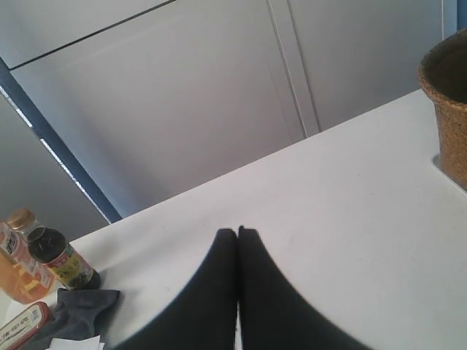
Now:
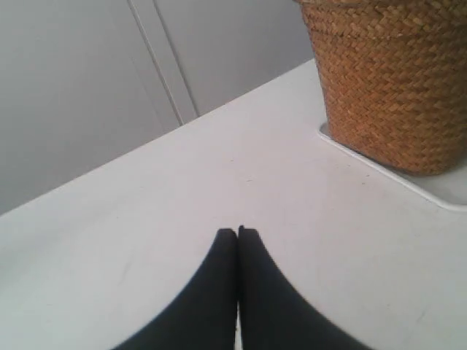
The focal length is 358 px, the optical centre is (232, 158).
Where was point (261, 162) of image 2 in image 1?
[382, 181]
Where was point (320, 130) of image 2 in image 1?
[433, 161]
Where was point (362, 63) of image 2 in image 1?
out of view
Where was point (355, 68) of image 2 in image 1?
[466, 144]
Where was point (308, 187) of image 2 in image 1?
[419, 208]
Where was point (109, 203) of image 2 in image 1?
[266, 195]
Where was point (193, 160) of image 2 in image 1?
[325, 170]
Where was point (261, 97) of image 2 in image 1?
[381, 116]
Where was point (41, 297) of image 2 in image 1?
hidden
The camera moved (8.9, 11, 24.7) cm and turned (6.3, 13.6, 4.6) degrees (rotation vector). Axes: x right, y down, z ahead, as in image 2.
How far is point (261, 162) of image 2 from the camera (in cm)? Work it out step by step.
Match in image 1: (382, 181)
Lens distortion: small
Corrected for the turn = (382, 181) rotated by (-6.3, -13.6, -4.6) degrees = (293, 210)
Disparity in y = 210 - 162 = 48 px
Pixels from centre = 210 - 158 = 52 px
Depth = (focal length · move down - pixels from centre · move ahead) / disparity = (358 · 11 - 52 · 24.7) / 48 = (3938 - 1284.4) / 48 = 2653.6 / 48 = 55.3 cm
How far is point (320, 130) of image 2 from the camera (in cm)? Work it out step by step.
Match in image 1: (433, 161)
Lens distortion: small
Corrected for the turn = (433, 161) rotated by (-6.3, -13.6, -4.6) degrees = (334, 187)
Disparity in y = 187 - 130 = 57 px
Pixels from centre = 187 - 158 = 29 px
Depth = (focal length · move down - pixels from centre · move ahead) / disparity = (358 · 11 - 29 · 24.7) / 57 = (3938 - 716.3) / 57 = 3221.7 / 57 = 56.5 cm
